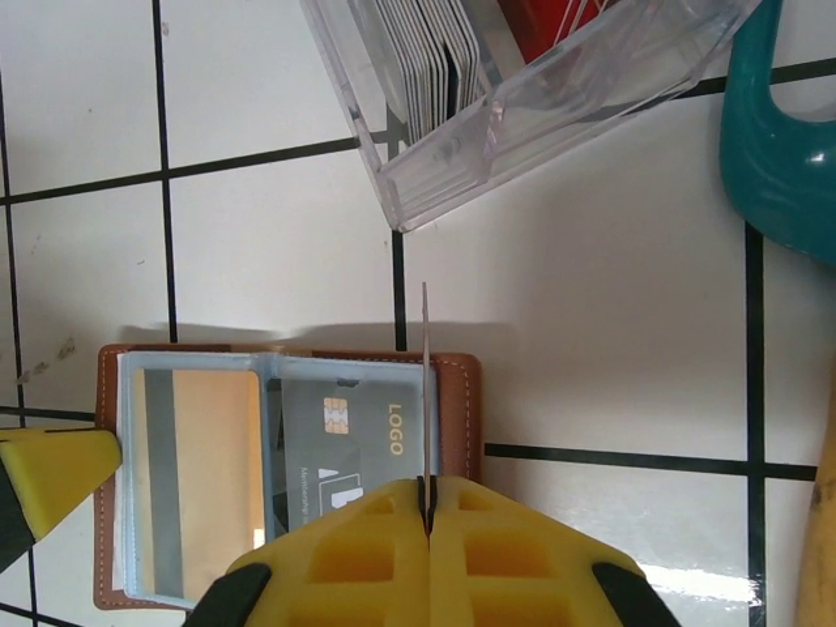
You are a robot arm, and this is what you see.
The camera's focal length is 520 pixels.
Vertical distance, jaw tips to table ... 6.9 centimetres
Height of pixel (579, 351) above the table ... 0.0 centimetres
